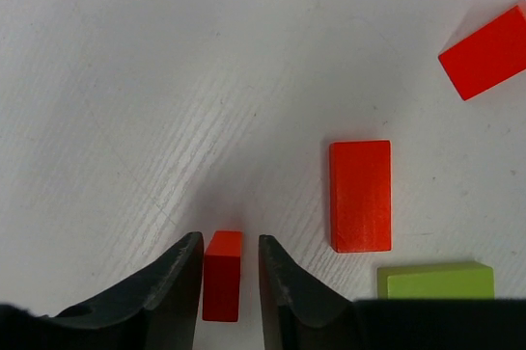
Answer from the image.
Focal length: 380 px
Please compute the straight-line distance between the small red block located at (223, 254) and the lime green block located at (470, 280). 11.8 centimeters.
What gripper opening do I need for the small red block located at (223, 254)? 1.3 centimeters.
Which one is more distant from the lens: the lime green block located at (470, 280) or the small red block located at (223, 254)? The lime green block.
